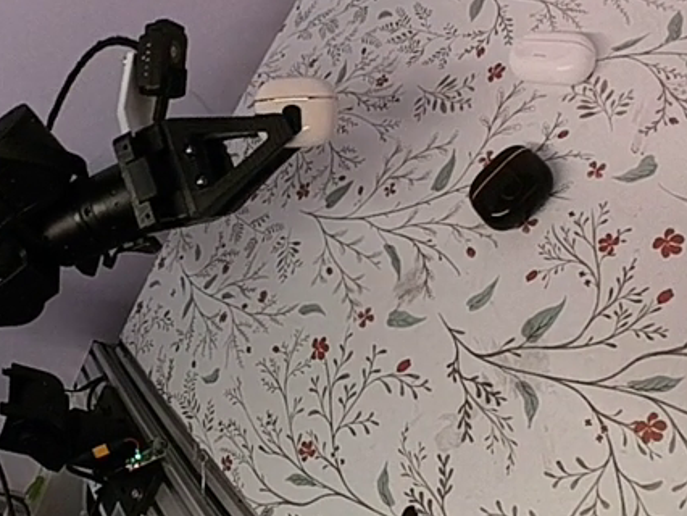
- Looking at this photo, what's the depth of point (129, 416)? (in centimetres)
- 55.9 cm
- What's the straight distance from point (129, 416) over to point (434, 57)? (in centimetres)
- 48.3 cm
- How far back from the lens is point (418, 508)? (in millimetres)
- 299 mm
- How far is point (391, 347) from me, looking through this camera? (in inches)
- 14.4 in
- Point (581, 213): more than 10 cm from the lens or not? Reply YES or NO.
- YES
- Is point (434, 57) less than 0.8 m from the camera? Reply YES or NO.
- YES
